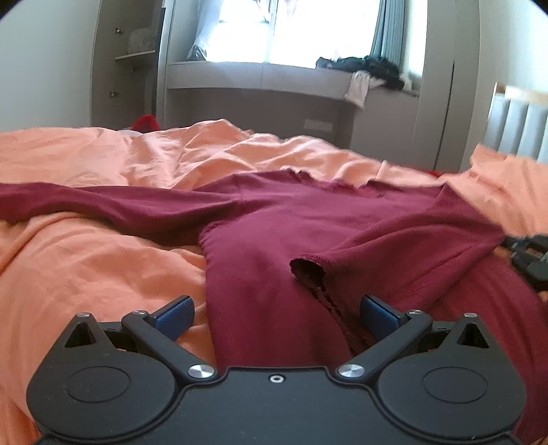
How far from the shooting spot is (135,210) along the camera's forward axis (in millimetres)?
232

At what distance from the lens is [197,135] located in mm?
598

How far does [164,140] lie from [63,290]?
2.028ft

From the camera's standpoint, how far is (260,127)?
2.084 meters

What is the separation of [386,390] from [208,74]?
188.9cm

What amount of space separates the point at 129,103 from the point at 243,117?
1.032 metres

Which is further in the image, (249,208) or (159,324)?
(249,208)

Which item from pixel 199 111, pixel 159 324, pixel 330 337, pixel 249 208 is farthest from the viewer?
pixel 199 111

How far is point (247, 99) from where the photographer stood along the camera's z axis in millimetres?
1942

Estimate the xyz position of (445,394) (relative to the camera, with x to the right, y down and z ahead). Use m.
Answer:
(0.043, 0.041, 0.046)

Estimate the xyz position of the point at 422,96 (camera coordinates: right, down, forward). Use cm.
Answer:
(103.1, -101.8, 142.7)

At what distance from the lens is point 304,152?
57.6 centimetres

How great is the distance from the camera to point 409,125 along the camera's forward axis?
1.550m

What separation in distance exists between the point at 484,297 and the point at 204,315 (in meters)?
0.226

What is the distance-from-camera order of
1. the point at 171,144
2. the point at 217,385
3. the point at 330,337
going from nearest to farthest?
the point at 217,385 → the point at 330,337 → the point at 171,144

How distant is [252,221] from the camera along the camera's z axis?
0.895ft

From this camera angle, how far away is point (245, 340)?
0.418ft

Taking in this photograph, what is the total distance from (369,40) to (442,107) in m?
1.022

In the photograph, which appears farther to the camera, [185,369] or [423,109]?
[423,109]

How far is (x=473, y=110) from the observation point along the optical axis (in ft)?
4.584

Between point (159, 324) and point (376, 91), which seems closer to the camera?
point (159, 324)

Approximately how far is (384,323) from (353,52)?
100.80 inches

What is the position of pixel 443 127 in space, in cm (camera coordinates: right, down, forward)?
(124.0, -83.6, 151.7)
